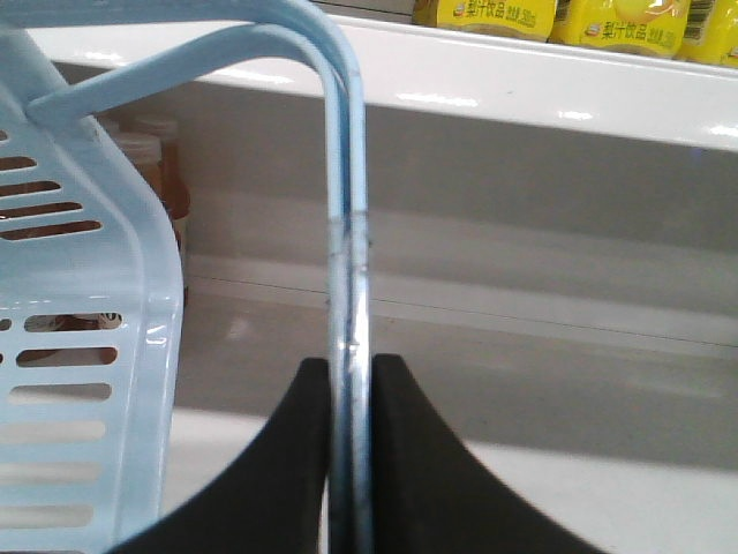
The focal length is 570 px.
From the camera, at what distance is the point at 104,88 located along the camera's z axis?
165 mm

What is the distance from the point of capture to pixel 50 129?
0.600 feet

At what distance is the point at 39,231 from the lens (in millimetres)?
218

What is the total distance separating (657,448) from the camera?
0.48m

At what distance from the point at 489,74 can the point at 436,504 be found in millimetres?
186

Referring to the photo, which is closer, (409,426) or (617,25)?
(409,426)

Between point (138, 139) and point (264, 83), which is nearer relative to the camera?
point (264, 83)

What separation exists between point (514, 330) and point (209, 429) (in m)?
0.33

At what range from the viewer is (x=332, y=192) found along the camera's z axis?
115mm

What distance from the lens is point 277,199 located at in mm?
541

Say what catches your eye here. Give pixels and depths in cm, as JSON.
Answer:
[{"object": "basket", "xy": [81, 290], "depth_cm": 23.1}]

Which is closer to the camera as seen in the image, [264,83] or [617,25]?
[264,83]

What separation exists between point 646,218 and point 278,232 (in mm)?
348

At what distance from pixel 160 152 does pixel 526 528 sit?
0.44m

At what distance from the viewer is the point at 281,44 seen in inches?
5.11

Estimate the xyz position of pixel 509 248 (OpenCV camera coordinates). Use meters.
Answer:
(0.148, -0.005, 0.556)

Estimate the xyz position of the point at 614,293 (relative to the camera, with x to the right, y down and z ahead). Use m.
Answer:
(0.261, 0.040, 0.582)

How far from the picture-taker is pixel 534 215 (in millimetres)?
539
